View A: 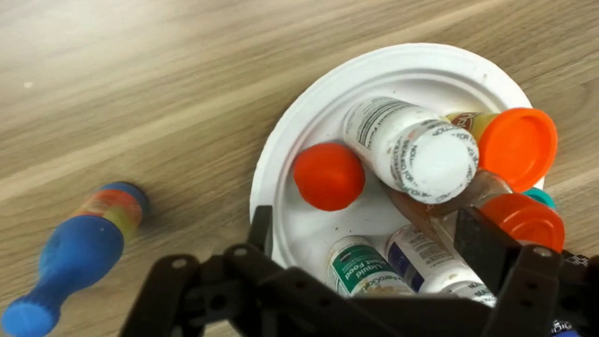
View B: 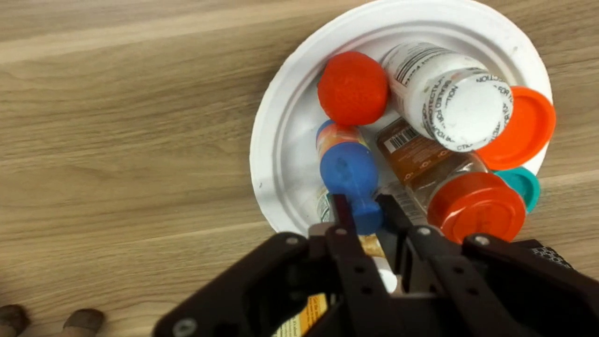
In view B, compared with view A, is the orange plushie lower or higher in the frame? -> higher
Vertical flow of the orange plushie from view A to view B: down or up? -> up
